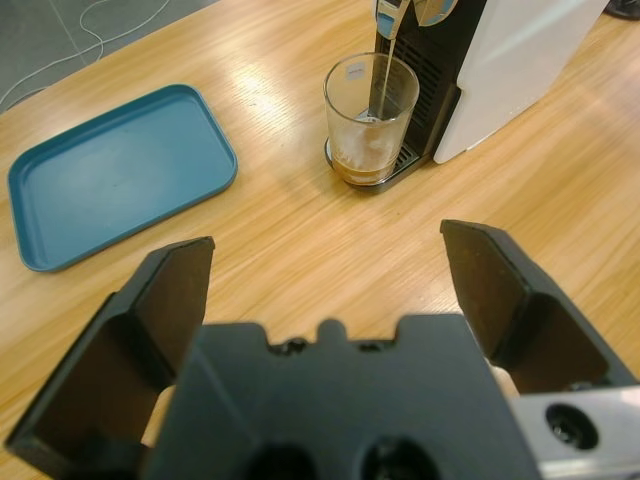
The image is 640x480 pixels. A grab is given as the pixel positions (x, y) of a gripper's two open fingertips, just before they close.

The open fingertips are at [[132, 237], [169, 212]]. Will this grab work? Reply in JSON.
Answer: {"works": false, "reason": "too_narrow"}

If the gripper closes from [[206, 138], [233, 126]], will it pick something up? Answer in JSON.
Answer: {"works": true}

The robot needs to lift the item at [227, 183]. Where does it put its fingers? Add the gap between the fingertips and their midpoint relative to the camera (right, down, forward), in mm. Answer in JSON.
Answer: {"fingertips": [[130, 211], [145, 246]], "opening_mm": 47, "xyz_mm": [-195, -31, 307]}

